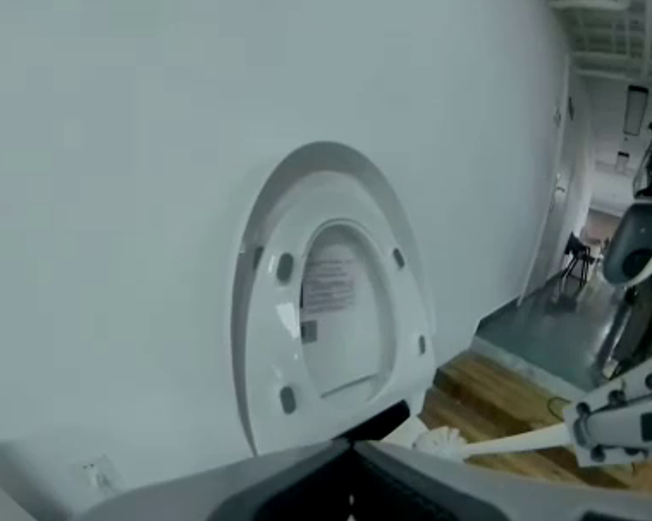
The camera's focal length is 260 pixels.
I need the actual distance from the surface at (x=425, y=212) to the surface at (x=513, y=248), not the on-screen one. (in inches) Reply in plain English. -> Straight-line distance, the surface at (x=425, y=212) to the surface at (x=513, y=248): 40.6 in.
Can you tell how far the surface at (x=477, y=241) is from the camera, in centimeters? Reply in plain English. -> Looking through the camera, the surface at (x=477, y=241) is about 98.7 cm away.
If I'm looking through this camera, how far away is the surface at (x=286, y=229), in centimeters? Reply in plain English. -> Along the camera's viewing axis, the surface at (x=286, y=229) is 36.7 cm out.
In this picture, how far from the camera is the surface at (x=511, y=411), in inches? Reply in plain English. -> The surface at (x=511, y=411) appears at a camera distance of 31.9 in.
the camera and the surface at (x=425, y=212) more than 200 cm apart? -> no
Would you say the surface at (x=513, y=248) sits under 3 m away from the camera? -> yes
